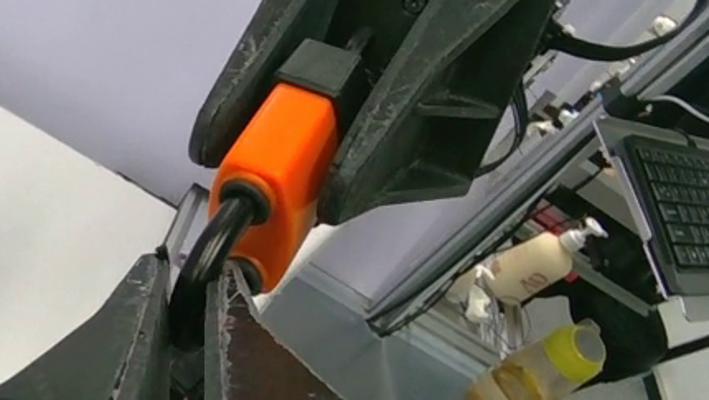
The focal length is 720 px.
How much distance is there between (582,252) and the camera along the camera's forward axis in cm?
142.2

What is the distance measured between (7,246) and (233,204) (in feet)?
2.075

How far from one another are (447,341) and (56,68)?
0.633 m

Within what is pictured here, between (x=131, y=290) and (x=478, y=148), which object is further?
(x=478, y=148)

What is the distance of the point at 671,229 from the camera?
672 millimetres

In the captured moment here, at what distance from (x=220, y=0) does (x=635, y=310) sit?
3.456 ft

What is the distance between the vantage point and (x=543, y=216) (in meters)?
1.259

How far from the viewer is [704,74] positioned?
0.709 m

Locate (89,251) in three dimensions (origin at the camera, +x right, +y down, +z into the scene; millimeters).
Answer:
(-286, 56, 738)

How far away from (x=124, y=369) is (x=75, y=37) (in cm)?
79.4

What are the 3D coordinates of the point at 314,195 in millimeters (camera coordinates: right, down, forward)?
(-9, -1, 148)

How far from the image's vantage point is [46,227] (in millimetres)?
720

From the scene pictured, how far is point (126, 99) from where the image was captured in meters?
0.830

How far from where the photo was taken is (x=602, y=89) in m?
0.739

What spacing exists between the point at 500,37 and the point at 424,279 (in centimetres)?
72.5

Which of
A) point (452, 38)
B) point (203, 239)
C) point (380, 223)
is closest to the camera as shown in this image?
point (203, 239)

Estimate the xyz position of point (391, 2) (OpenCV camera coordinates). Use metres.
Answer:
(0.009, -0.055, 0.204)

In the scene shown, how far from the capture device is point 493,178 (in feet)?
2.734

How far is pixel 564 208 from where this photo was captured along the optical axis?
1250 mm

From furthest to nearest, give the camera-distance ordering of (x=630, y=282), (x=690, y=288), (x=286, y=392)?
(x=630, y=282)
(x=690, y=288)
(x=286, y=392)

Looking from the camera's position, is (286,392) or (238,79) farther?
(238,79)

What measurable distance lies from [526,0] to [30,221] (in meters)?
0.656

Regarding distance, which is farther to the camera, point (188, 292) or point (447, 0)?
point (447, 0)
